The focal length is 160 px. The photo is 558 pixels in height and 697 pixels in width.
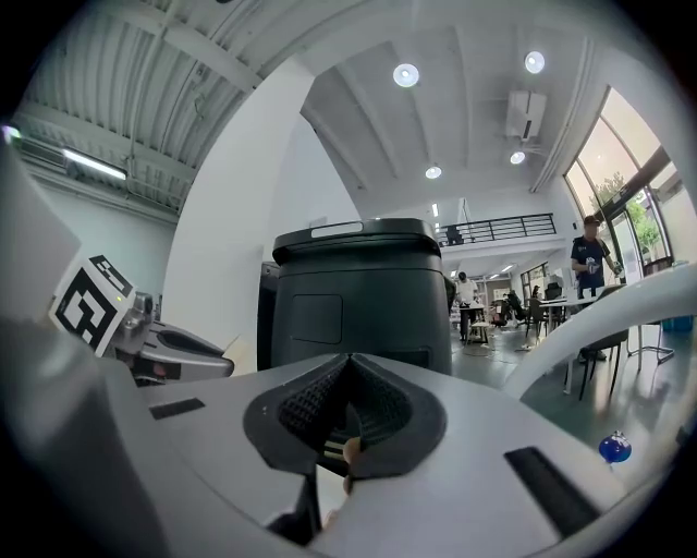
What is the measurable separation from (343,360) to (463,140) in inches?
264.65

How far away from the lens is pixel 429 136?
13.071 ft

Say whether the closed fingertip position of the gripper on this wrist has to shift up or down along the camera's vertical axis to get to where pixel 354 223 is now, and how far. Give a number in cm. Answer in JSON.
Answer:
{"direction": "up", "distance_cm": 17.3}

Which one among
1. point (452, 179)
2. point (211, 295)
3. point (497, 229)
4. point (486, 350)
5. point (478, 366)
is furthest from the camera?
point (452, 179)

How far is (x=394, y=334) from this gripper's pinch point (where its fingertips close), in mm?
296

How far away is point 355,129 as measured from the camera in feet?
13.634

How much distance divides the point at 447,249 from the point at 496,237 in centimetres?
181.8

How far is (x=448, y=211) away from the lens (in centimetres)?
564.3

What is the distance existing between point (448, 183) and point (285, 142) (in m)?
6.749

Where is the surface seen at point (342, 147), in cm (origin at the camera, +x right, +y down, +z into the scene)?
(-22.8, -420.3, 466.8)

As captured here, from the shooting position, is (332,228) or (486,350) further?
(486,350)

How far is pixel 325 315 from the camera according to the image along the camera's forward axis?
16.39 inches

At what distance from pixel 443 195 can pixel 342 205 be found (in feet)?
16.550

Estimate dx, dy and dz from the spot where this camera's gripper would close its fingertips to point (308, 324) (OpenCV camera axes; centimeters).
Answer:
(-10.2, 8.0, 31.9)

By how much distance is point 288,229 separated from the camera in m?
1.655

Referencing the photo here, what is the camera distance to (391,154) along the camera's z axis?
192.16 inches

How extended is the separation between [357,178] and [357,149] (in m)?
1.186

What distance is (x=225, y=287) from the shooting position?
0.357 meters

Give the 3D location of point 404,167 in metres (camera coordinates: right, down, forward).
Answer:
(2.039, -3.973, 5.308)

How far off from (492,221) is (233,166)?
21.517 ft

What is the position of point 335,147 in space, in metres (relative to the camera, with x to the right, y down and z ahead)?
(-0.435, -4.116, 4.565)

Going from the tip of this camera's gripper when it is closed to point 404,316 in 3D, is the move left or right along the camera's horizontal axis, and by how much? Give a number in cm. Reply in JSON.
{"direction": "right", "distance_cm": 13.8}

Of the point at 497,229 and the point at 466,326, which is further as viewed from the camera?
the point at 497,229

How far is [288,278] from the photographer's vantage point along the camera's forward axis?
1.628ft

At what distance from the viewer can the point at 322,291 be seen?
0.435 meters

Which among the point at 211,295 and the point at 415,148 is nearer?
the point at 211,295

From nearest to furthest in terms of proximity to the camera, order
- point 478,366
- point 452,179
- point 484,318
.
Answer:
point 478,366
point 484,318
point 452,179
